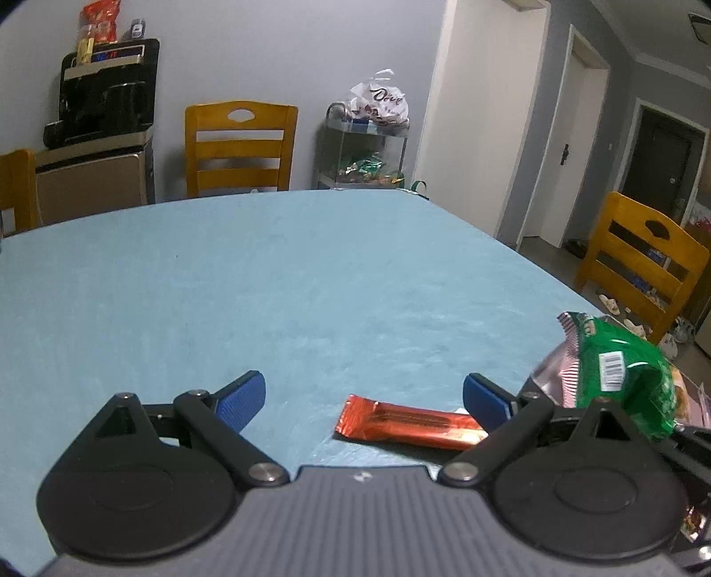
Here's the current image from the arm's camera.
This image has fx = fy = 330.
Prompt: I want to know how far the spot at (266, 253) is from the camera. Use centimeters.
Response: 36.2

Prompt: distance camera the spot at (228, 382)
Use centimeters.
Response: 20.6

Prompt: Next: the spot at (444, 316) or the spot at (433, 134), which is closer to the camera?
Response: spot at (444, 316)

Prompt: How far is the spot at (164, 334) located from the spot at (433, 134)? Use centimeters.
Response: 186.9

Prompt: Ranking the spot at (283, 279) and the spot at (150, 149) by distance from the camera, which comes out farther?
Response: spot at (150, 149)

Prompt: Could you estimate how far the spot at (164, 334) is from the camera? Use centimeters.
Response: 22.9

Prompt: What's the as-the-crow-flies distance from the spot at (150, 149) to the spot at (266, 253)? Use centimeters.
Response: 101.0

